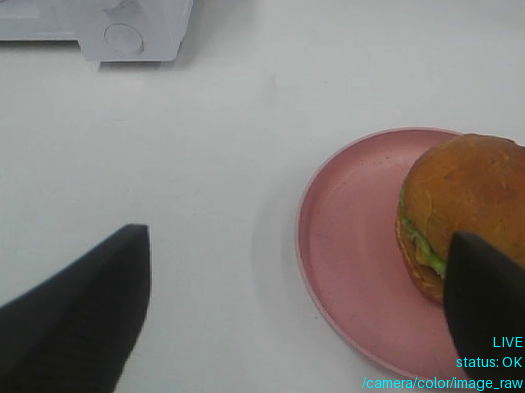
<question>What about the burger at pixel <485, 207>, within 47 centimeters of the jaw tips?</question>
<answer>Yes</answer>
